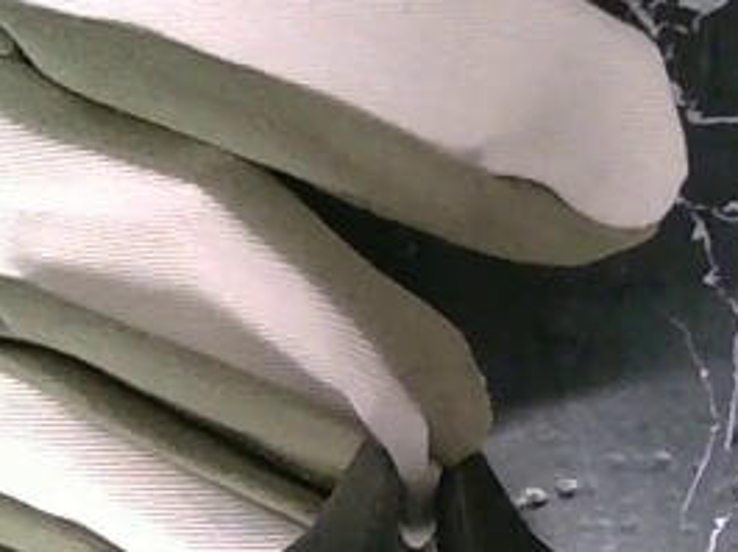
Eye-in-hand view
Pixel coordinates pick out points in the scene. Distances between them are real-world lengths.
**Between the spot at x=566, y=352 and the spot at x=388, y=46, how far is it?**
I'd say 4.9 centimetres.

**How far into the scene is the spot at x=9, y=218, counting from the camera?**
It's about 14.6 centimetres away.

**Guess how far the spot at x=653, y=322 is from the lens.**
Maybe 14.5 centimetres.

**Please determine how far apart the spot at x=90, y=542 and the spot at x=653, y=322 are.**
I get 8.4 centimetres.

